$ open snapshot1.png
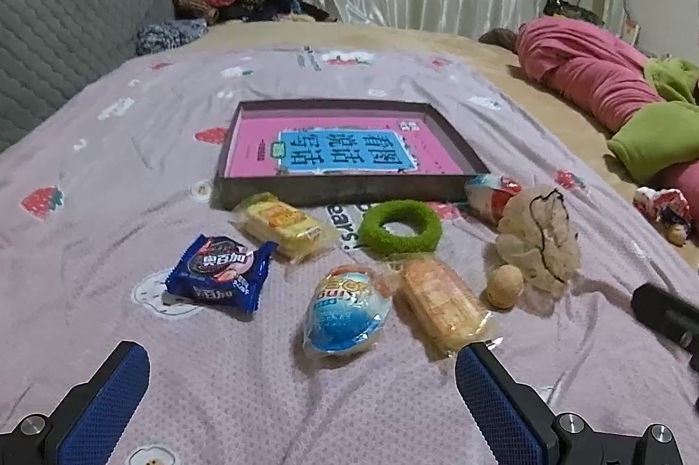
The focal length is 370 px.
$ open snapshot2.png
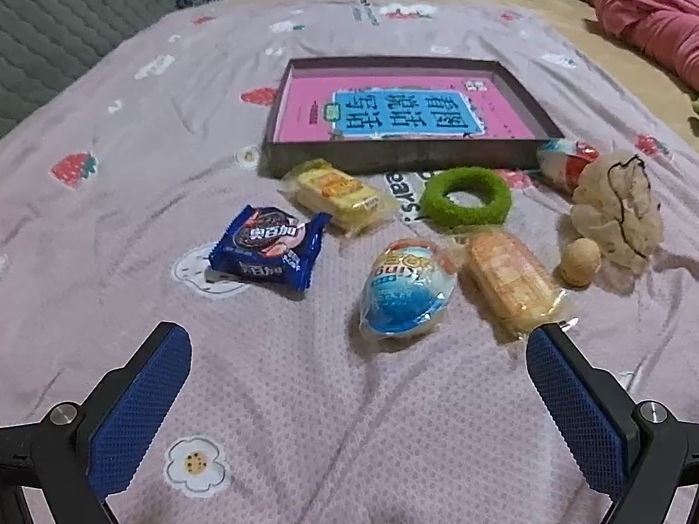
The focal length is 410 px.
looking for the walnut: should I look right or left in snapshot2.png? right
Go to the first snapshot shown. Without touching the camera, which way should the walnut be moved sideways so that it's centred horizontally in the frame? left
